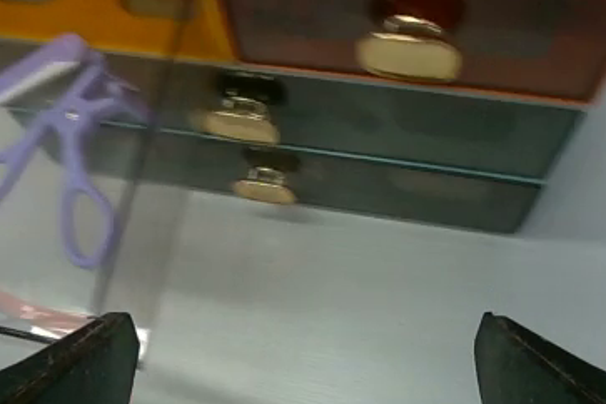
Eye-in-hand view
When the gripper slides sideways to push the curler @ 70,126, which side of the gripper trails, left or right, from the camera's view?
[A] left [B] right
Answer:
[B] right
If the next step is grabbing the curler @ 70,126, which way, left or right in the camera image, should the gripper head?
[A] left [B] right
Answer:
[A] left
